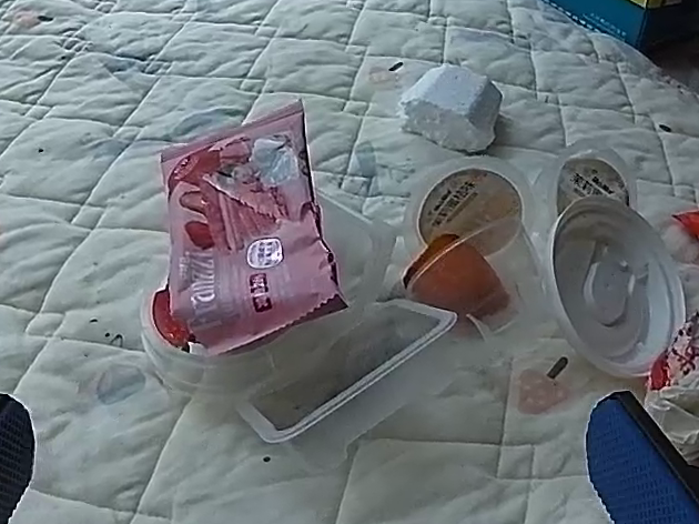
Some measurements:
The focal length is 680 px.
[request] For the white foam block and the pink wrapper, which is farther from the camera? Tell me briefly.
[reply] Looks like the white foam block.
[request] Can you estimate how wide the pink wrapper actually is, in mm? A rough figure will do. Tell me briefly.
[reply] Roughly 66 mm.
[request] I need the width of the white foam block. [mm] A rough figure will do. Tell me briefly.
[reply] About 60 mm.
